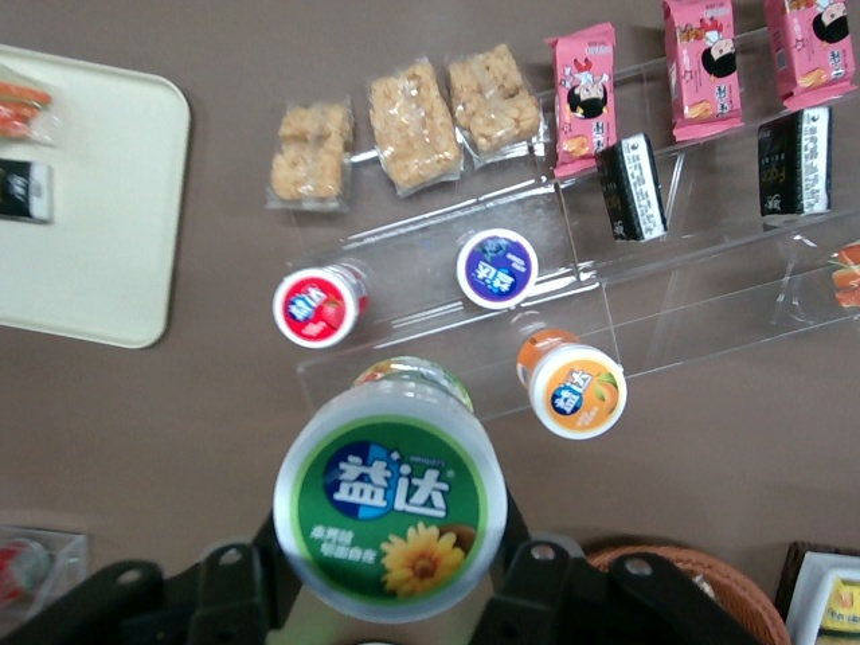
Width of the green lid please. Answer in a sentence.

To grasp the green lid, the gripper must open about 5.4 centimetres.

